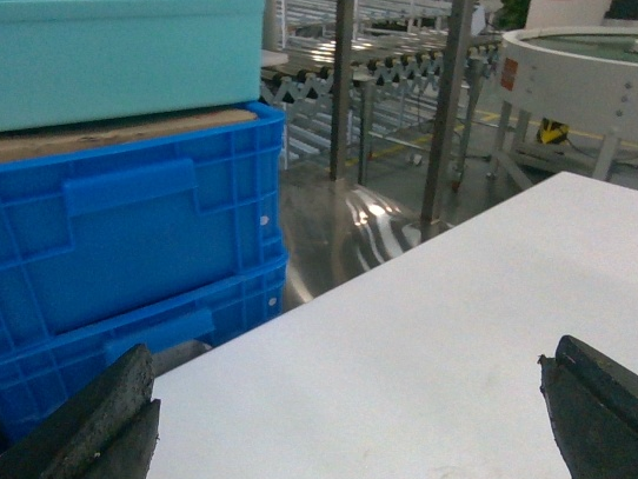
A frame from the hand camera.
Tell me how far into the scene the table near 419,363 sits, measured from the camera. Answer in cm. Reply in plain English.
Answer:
Approximately 45.7 cm.
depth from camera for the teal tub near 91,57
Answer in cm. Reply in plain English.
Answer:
Around 41.1 cm.
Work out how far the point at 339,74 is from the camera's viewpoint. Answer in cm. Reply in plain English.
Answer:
The camera is 140.3 cm from the point at 339,74.
